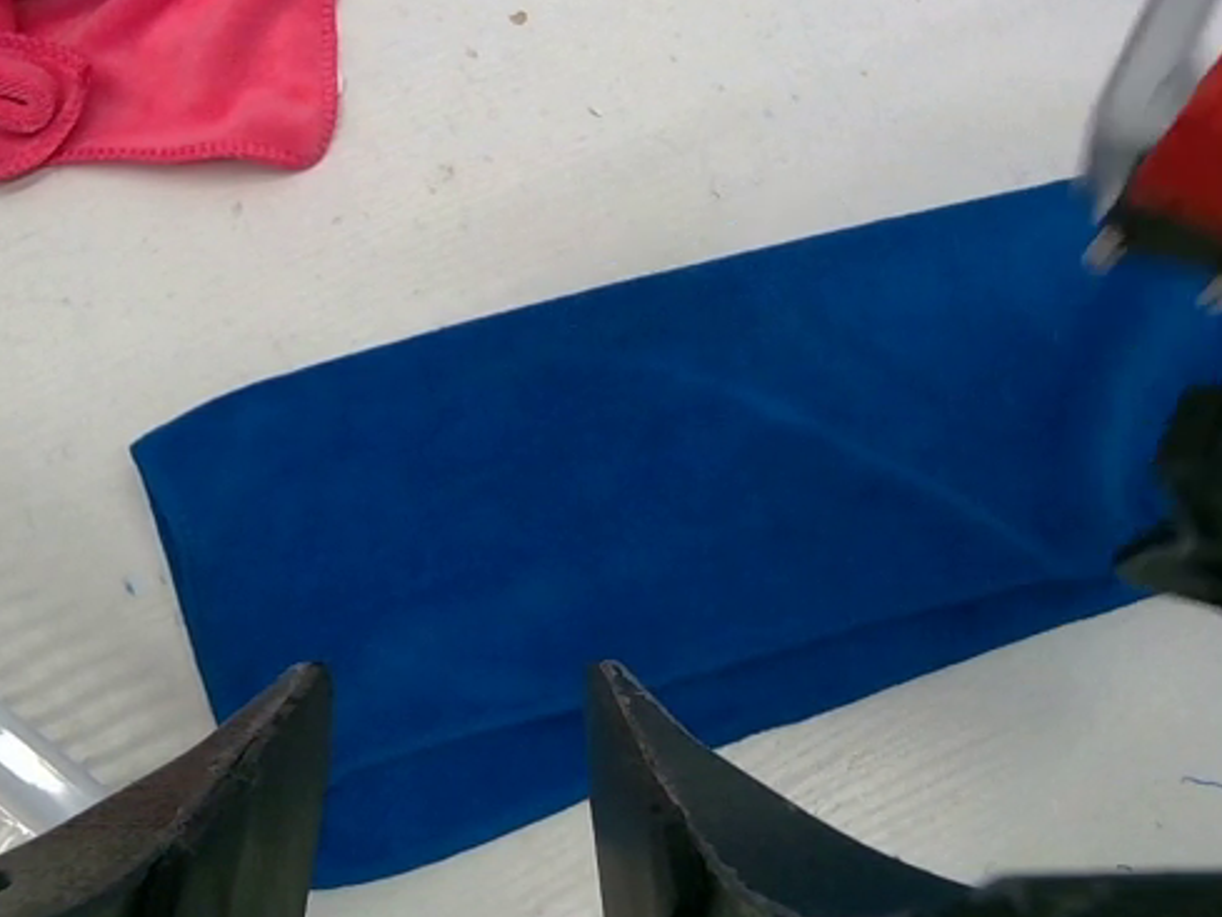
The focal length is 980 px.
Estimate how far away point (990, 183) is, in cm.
36.5
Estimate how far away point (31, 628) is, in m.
0.302
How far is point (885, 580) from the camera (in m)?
0.325
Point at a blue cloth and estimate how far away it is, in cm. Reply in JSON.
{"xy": [793, 478], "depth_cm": 32.9}
